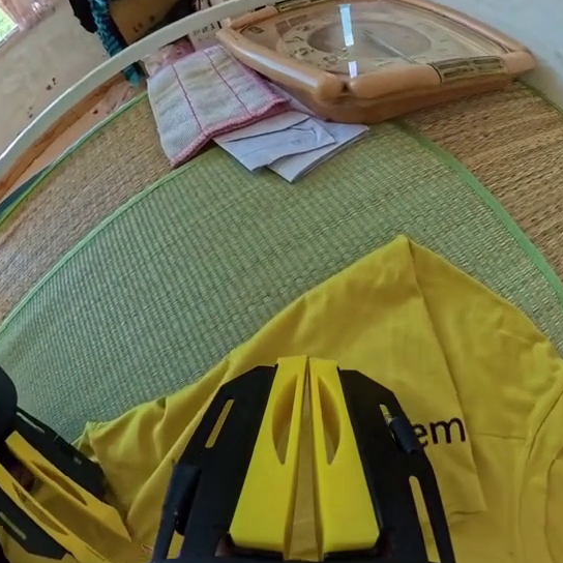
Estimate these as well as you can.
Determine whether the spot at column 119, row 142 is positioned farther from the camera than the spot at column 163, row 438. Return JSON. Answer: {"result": true}
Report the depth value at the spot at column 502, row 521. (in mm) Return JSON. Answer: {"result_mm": 130}
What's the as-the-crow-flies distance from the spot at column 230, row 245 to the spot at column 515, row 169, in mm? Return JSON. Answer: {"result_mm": 338}
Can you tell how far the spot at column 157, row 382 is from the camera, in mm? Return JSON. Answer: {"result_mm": 258}
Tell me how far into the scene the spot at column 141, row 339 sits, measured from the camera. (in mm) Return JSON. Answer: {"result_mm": 281}
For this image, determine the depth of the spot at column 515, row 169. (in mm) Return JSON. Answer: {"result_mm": 270}
